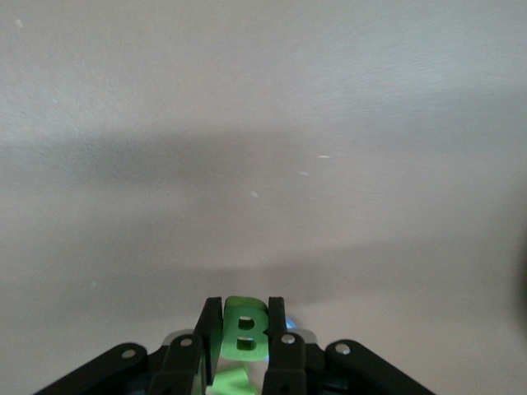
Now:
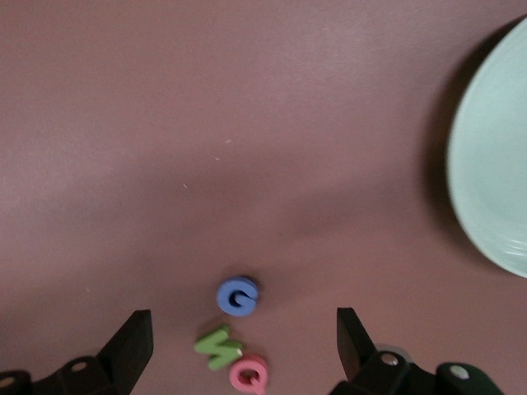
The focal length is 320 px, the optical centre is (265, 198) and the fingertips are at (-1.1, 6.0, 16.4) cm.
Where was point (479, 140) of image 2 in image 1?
out of view
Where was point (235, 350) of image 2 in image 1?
[250, 393]
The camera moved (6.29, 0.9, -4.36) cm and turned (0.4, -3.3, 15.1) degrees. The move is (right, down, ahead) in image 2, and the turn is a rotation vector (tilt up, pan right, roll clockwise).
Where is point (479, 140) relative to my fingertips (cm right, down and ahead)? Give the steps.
In image 1: out of view, so can't triangulate
Depth ≈ 22.8 cm
Right of the camera ≈ 15.5 cm
Down from the camera ≈ -4.2 cm
Offset = (right, down, depth) - fingertips = (15.5, -4.2, 22.8) - (-1.1, 6.0, 16.4) = (16.6, -10.2, 6.4) cm
Is that point where the fingertips would close? no
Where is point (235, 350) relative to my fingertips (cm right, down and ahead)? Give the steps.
In image 1: (250, 393)
Lens distortion: small
Without the rotation = (250, 393) rotated by (-0.4, 3.3, -15.1) degrees = (320, 391)
Disparity in x = 320 - 235 = 85 px
Pixels from centre = 320 - 265 = 55 px
Depth = (focal length * move right - pixels from centre * move ahead) / disparity = (320 * 6.29 - 55 * (-4.36)) / 85 = (2012.8 - (-239.8)) / 85 = 2252.6 / 85 = 26.5 cm
Right of the camera = (x - centre x) * depth / focal length = (235 - 265) * 26.5 / 320 = -2.5 cm
Down from the camera = (y - centre y) * depth / focal length = (350 - 198) * 26.5 / 320 = 12.6 cm
Offset = (right, down, depth) - fingertips = (-2.5, 12.6, 26.5) - (-1.1, 6.0, 16.4) = (-1.4, 6.6, 10.1) cm
Is that point where the fingertips would close? no
